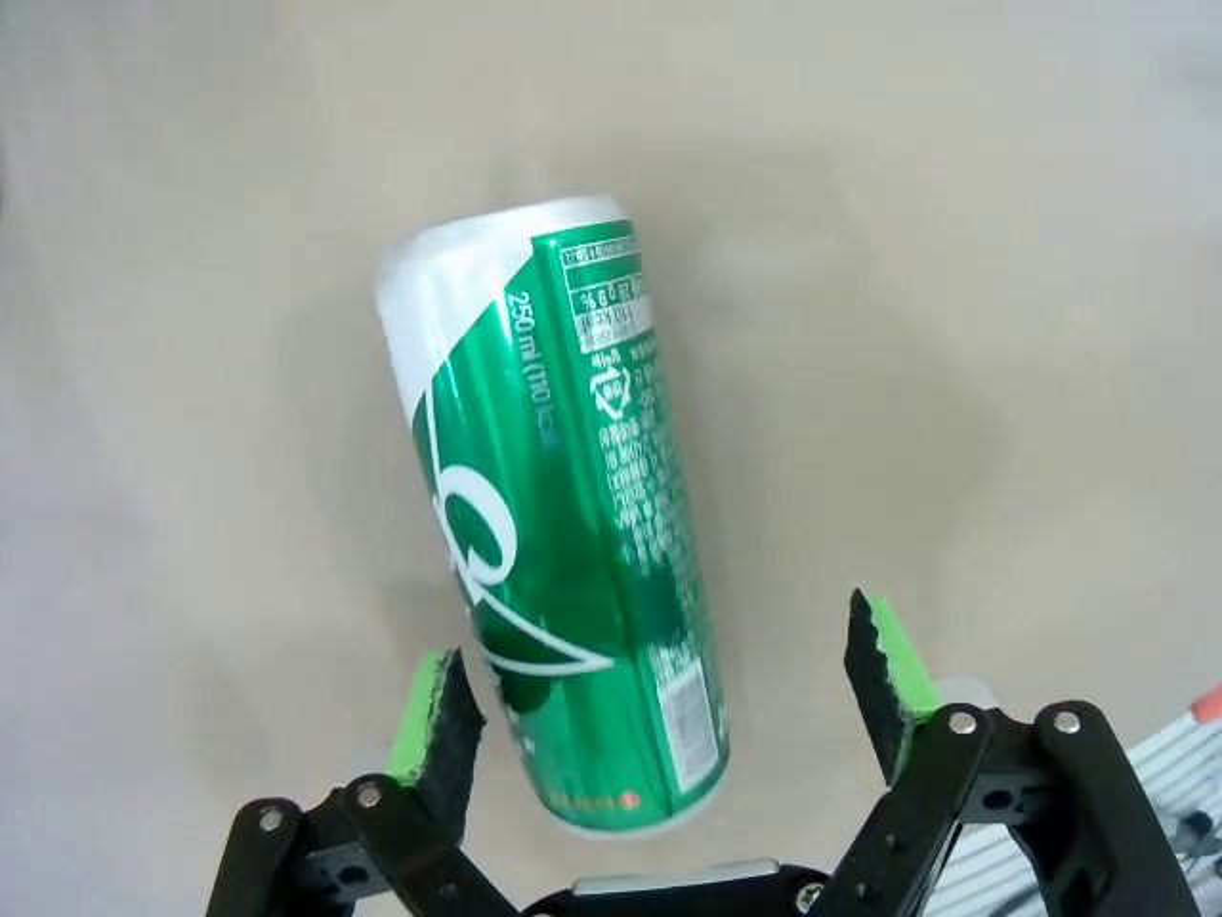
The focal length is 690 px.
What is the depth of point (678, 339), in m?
0.16
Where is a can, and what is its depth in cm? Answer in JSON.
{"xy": [516, 314], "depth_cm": 11.0}
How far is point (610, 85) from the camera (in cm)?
14.2
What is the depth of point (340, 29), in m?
0.14
